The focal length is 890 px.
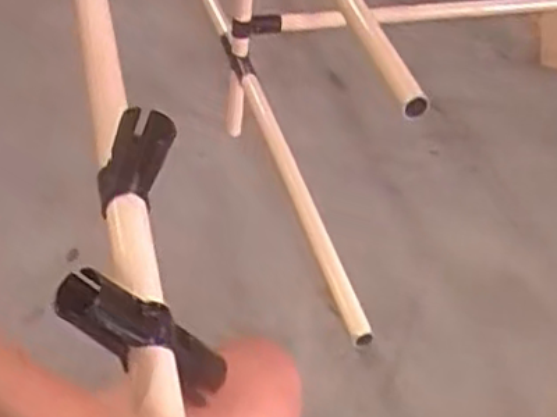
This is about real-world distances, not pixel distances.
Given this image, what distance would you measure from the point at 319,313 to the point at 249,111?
451mm

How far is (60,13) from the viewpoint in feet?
5.293

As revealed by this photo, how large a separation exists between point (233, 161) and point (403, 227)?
29.8 cm

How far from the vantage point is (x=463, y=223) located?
1.431 m

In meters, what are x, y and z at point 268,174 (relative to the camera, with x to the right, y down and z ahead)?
(-0.015, -0.050, 1.307)

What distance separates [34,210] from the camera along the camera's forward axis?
145.5cm

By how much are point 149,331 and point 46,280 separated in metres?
0.894

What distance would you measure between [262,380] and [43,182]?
95.5 cm

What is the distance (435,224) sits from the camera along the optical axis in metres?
1.418

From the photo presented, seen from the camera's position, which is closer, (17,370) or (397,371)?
(17,370)

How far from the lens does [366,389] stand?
3.752 feet

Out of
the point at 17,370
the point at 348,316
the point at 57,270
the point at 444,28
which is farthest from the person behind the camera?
the point at 444,28

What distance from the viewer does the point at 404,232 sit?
1.381 meters

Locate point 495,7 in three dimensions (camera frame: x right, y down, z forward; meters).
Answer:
(0.381, -0.354, 1.556)

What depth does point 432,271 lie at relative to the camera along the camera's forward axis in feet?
4.500

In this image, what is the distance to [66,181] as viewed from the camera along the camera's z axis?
1.438m

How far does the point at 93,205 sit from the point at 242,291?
27.8 centimetres

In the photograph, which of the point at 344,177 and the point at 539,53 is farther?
the point at 539,53

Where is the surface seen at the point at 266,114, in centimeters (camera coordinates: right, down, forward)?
(-1.8, -14.1, 133.5)

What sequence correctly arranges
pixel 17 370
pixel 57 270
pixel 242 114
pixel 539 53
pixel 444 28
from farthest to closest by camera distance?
pixel 539 53
pixel 444 28
pixel 242 114
pixel 57 270
pixel 17 370

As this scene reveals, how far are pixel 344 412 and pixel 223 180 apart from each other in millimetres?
481

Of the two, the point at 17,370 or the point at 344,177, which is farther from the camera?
the point at 344,177

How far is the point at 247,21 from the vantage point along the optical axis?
1361 millimetres
